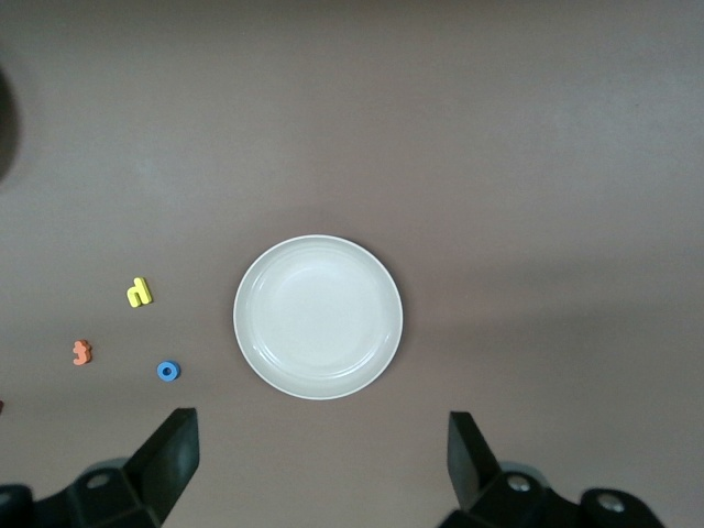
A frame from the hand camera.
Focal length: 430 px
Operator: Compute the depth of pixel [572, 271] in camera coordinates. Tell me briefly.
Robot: Approximately 0.509 meters.
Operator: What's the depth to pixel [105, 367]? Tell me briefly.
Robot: About 0.541 meters from the camera.
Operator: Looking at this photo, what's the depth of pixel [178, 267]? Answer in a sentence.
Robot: That's 0.519 meters.
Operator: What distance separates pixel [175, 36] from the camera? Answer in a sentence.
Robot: The depth is 0.483 meters.
